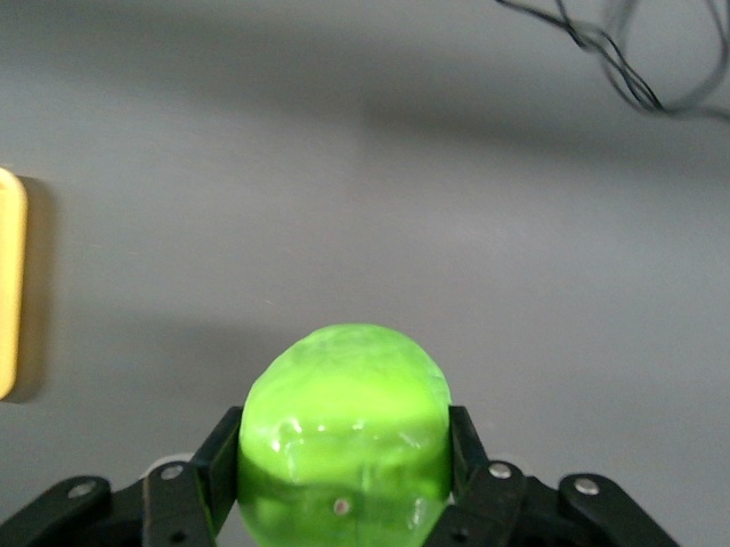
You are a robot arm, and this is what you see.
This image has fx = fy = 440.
How far does pixel (x=40, y=147) sit from pixel (x=626, y=340)? Answer in mm. 701 mm
Camera-to-pixel (x=525, y=248) range? Answer in mm. 493 mm
Pixel (x=521, y=260): how much farther than pixel (x=363, y=389)? Answer in mm. 363 mm
Compute the norm of the vector from pixel (x=176, y=292) to pixel (x=525, y=248). Answer in mm. 399 mm
Find the distance between pixel (x=363, y=389) and pixel (x=343, y=511). Answer in mm. 33 mm
Tell me which of pixel (x=343, y=511) and pixel (x=626, y=340) is more distant from the lens. pixel (x=626, y=340)
Camera distance of pixel (x=40, y=147)? Answer in mm. 494 mm
does pixel (x=176, y=292) sit further than 1000 mm away from the lens
True or false? false
